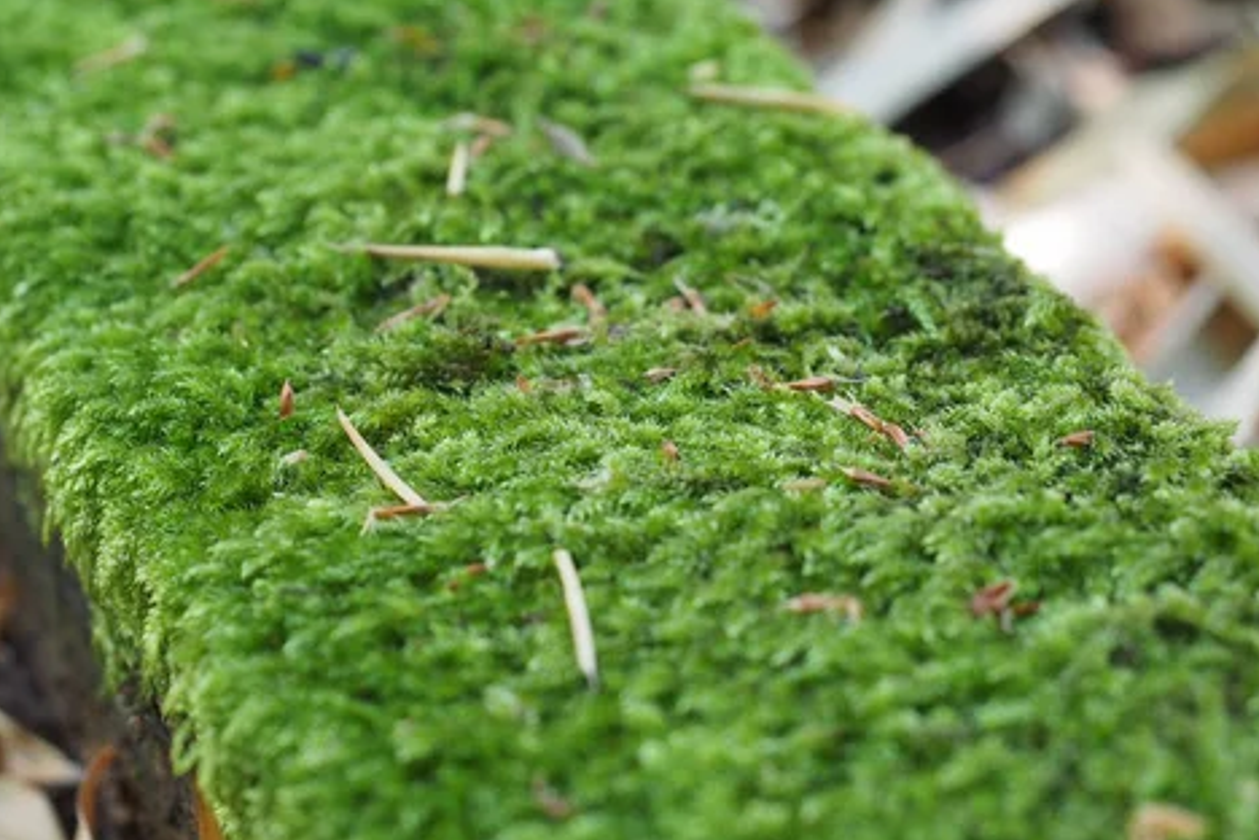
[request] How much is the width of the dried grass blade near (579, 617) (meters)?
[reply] About 0.002 m.
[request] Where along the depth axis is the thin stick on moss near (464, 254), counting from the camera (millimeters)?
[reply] Somewhere near 311 mm.
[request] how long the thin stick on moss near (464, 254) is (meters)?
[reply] About 0.029 m.
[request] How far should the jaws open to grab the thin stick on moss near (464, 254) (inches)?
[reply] My estimate is 0.1 in.
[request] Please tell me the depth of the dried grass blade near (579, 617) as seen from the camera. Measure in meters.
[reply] The depth is 0.257 m.
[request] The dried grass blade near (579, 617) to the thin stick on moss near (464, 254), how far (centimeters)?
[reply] Just about 7.3 cm.
